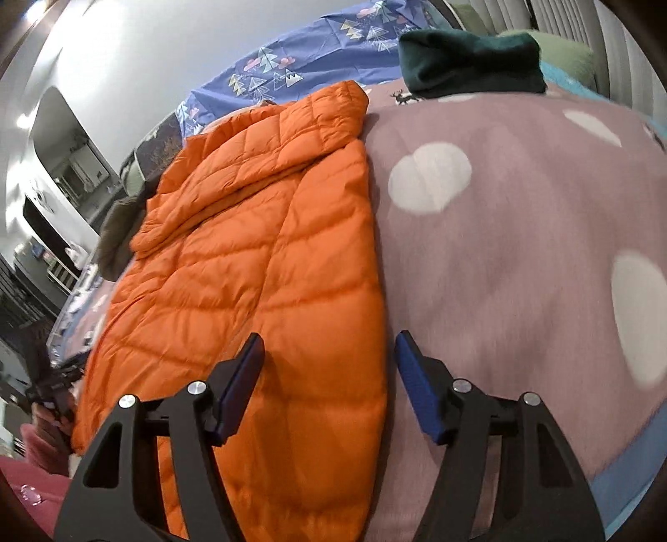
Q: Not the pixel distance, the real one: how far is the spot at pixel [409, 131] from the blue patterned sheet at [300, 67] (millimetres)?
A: About 1034mm, straight-line.
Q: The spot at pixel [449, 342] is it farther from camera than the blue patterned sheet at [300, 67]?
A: No
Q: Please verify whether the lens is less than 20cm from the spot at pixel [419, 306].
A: Yes
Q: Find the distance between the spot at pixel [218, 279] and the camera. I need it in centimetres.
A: Roughly 19.5cm from the viewpoint.
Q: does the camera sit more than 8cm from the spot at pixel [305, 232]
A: Yes
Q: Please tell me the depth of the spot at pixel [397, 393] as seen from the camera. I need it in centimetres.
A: I'd estimate 10.2cm.
